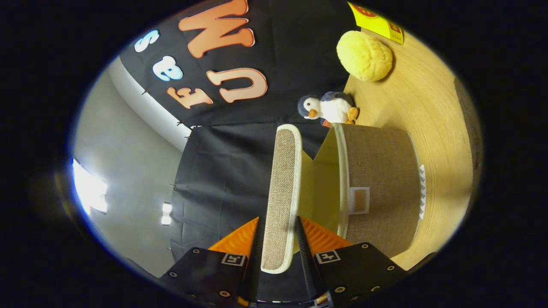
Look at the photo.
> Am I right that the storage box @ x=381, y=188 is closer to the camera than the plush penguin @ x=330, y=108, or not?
Yes
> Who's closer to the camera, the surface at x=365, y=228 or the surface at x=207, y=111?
That's the surface at x=365, y=228.
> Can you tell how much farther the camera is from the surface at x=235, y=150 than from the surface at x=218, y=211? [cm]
Around 17.1 cm, I think.
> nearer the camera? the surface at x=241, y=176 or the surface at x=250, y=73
The surface at x=250, y=73 is in front.
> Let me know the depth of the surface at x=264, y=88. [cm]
71.2 cm from the camera.
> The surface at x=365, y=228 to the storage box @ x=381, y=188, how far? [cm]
About 6.4 cm.
